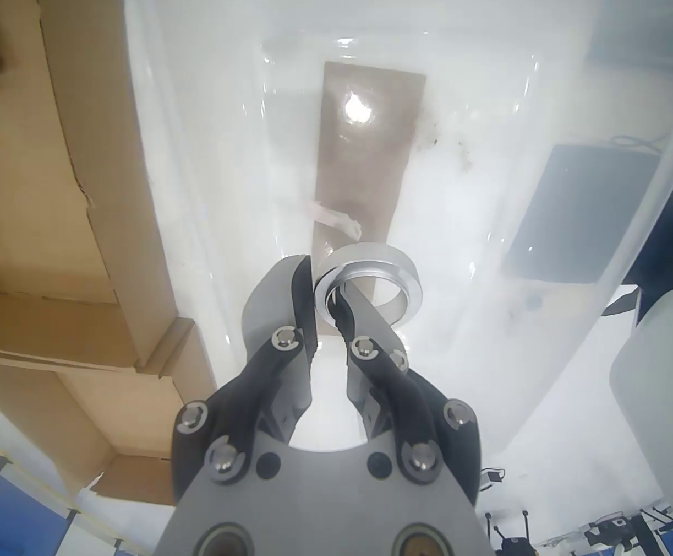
more distant of the surface at (x=454, y=182) / the surface at (x=72, y=96): The surface at (x=454, y=182)
more distant of the surface at (x=116, y=38) / the surface at (x=146, y=125): The surface at (x=146, y=125)
more distant of the brown strip near (x=367, y=135) / the surface at (x=141, y=513): The surface at (x=141, y=513)
sensor-to-surface at (x=371, y=192) distance: 19 centimeters
the surface at (x=395, y=170) depth from viewpoint: 18 centimeters
